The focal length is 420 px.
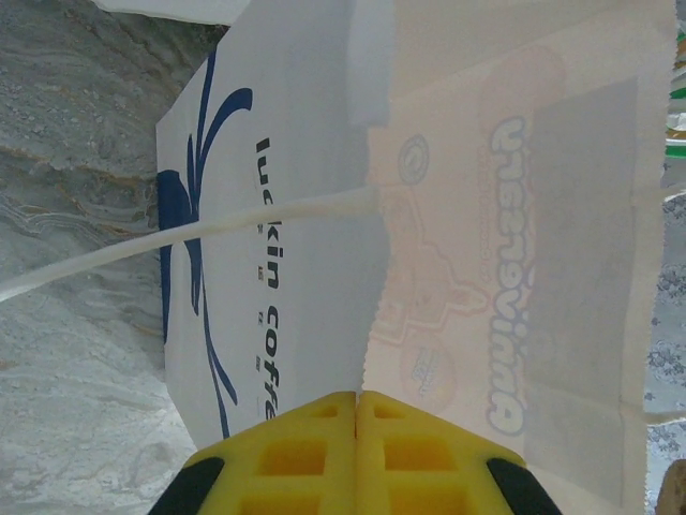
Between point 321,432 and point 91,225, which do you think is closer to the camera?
point 321,432

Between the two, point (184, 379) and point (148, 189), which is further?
point (148, 189)

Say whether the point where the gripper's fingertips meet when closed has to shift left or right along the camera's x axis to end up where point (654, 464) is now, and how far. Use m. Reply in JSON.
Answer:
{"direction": "right", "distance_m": 0.462}

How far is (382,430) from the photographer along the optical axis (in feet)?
0.234

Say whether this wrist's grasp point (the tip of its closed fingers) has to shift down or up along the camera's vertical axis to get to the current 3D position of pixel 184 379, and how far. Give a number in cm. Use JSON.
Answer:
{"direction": "down", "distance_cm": 4.3}

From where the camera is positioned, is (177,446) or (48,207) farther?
(177,446)

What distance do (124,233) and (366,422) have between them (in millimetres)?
304

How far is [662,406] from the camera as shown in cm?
62.2

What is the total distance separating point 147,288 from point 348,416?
0.299m

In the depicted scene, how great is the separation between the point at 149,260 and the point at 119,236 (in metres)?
0.028

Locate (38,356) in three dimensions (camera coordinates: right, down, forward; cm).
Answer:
(-22.0, 7.0, 29.5)

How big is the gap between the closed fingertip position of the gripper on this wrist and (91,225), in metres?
0.293

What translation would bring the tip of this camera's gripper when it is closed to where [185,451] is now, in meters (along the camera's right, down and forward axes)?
(-0.139, 0.129, 0.261)

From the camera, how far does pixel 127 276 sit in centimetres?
32.2

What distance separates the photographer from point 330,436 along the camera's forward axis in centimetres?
7.0

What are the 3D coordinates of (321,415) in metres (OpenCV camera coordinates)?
(-0.005, 0.030, 0.079)

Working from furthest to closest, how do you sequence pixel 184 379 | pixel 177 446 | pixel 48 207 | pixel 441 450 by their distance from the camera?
pixel 177 446
pixel 48 207
pixel 184 379
pixel 441 450

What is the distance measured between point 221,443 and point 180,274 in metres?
0.213

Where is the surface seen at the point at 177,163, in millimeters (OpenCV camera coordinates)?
(-106, -58, 259)

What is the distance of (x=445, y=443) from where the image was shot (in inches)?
2.66

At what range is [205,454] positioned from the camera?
0.064 m

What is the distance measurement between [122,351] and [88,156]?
0.149 metres

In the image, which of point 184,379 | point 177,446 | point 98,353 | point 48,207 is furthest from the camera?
point 177,446

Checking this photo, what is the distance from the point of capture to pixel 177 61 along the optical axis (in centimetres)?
33.1

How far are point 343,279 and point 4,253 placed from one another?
29.7 centimetres

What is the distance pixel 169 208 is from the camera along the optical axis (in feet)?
0.942

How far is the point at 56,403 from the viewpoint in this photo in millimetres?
302
